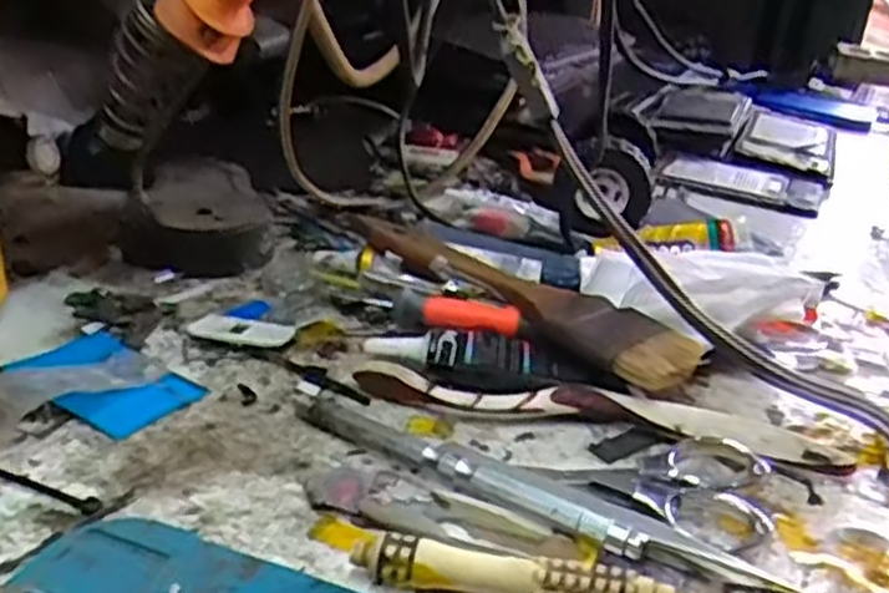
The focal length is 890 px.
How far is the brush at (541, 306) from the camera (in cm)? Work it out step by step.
Opposite edges: (360, 217), (688, 381)
Actual span parallel to the image plane ≈ 15.7 cm
Span in the image = √((688 − 360)² + (381 − 217)²) = 367 px
Depth = focal length × actual span / span in the image = 890 × 15.7 / 367 = 38.1 cm
